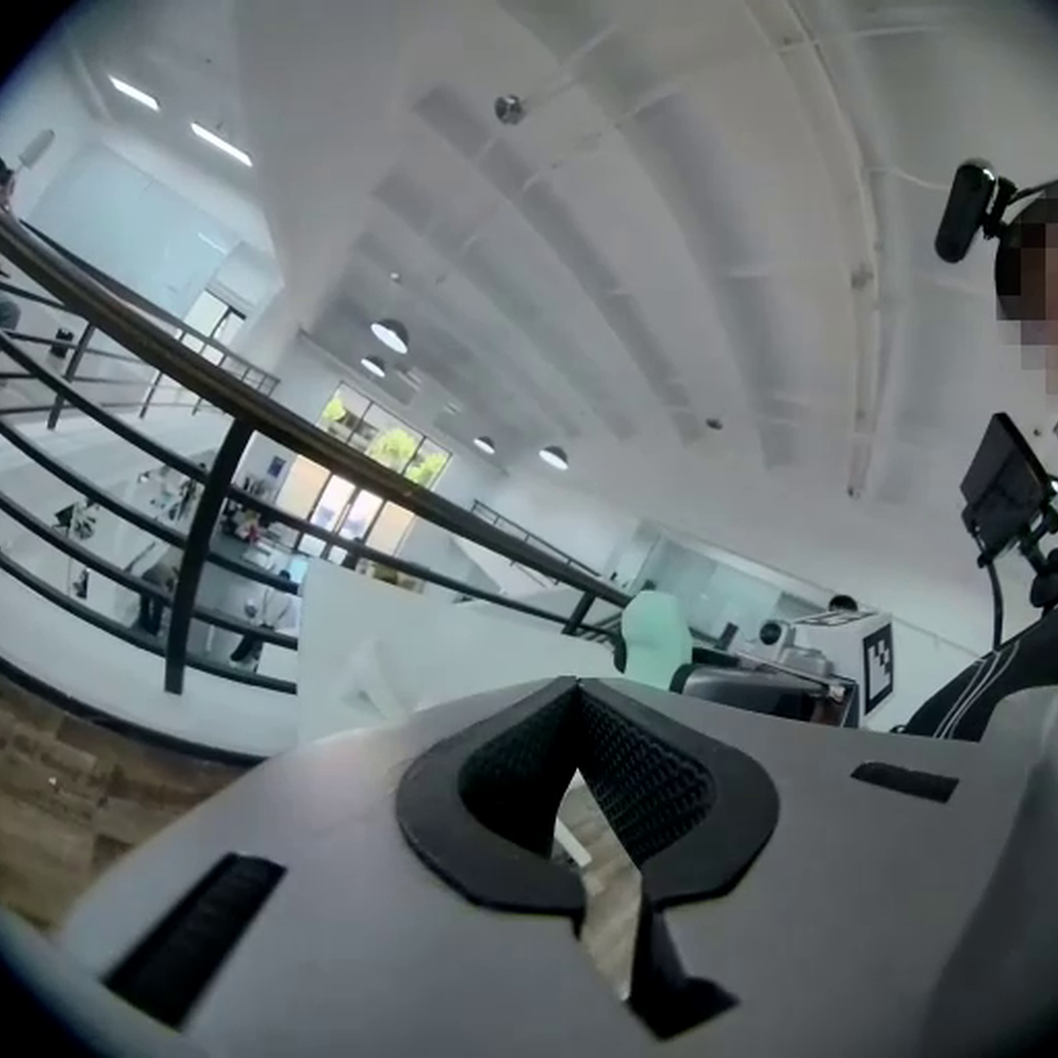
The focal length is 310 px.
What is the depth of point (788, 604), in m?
4.623
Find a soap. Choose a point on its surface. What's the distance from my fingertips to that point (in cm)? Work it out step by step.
Where the fingertips would meet: at (591, 670), depth ~ 11.0 cm
Soap: at (651, 633), depth ~ 16.4 cm
Forward = object depth - fingertip depth = 16.4 - 11.0 = 5.4 cm
Right of the fingertips ~ 3.7 cm
Down from the fingertips ~ 0.5 cm
Total distance = sqrt(forward**2 + right**2 + down**2) = sqrt(5.4**2 + 3.7**2 + 0.5**2) = 6.6 cm
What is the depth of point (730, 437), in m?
4.330
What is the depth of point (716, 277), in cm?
221.5
